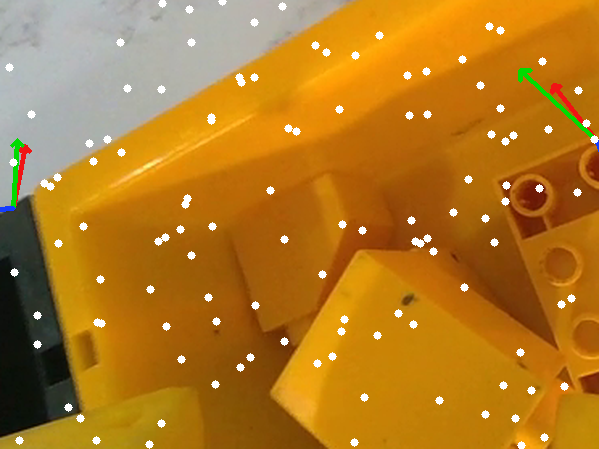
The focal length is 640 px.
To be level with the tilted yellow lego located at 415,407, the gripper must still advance 1.8 cm.
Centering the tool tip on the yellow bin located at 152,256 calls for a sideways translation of 4.8 cm left.
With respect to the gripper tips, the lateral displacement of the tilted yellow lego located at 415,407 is 0.7 cm right.
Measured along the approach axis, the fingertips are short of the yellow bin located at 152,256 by 4.4 cm.
